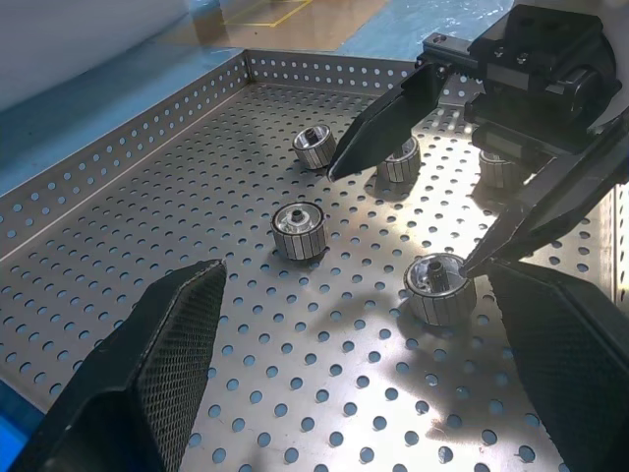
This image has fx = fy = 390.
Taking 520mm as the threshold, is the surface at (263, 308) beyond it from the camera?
nope
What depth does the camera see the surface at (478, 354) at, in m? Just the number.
0.194
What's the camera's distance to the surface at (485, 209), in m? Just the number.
0.270
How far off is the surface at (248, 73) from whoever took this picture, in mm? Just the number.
476
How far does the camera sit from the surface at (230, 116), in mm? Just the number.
425
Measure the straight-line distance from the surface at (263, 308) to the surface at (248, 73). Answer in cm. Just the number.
34.9
